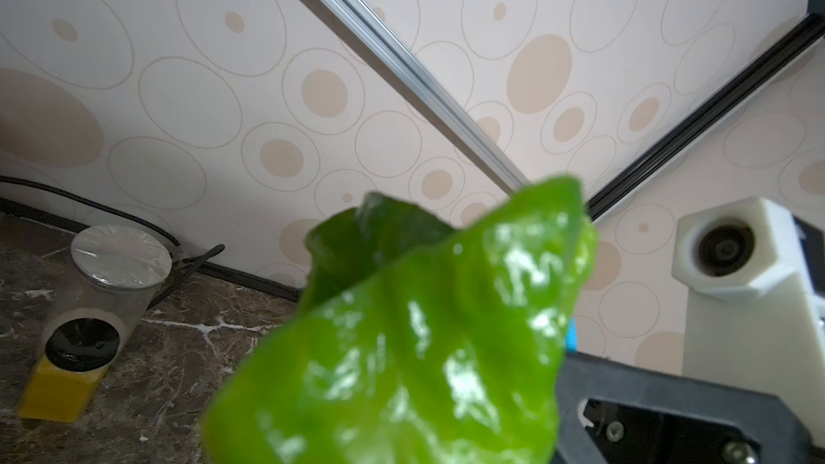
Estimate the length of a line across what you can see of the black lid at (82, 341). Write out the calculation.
Real span ≈ 4.4 cm
Endpoints: (82, 318), (82, 372)
Apparent span = 372 - 318 = 54 px
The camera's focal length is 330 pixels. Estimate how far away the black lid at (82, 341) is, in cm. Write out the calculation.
Distance = focal length × real span / apparent span = 330 × 4.4 / 54 = 26.9 cm
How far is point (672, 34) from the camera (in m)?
0.523
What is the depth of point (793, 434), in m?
0.092
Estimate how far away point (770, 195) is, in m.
0.550
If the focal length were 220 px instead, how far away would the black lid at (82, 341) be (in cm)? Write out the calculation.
Distance = focal length × real span / apparent span = 220 × 4.4 / 54 = 17.9 cm
